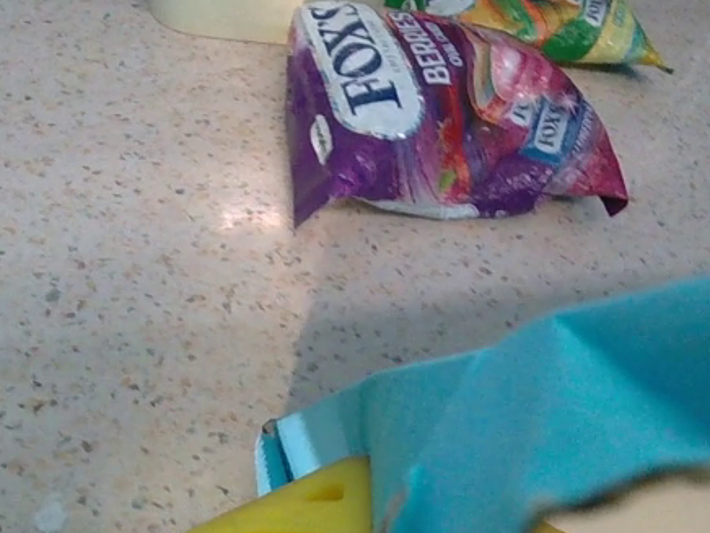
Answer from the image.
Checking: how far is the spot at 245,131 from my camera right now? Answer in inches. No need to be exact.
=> I'd say 11 in.
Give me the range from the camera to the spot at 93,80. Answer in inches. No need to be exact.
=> 11 in from the camera.
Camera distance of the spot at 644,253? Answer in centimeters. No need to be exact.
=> It's about 27 cm away.
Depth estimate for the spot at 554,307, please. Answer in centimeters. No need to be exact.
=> Around 24 cm.
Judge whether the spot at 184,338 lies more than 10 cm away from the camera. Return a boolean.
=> True
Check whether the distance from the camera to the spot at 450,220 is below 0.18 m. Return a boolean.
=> False
